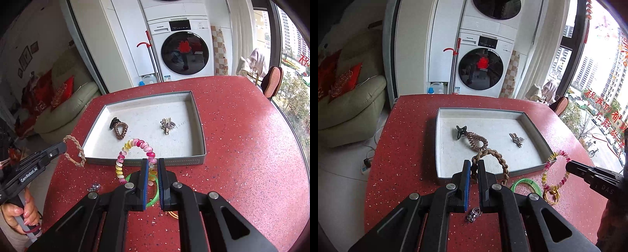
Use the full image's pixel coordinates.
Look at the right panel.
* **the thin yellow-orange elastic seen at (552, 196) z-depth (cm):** 21.6
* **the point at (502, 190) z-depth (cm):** 7.4
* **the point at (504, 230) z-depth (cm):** 4.3
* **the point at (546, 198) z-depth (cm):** 20.5
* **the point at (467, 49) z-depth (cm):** 96.4
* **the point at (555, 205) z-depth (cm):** 19.7
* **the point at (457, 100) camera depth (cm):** 44.1
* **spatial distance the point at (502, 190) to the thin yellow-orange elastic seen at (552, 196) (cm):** 25.1
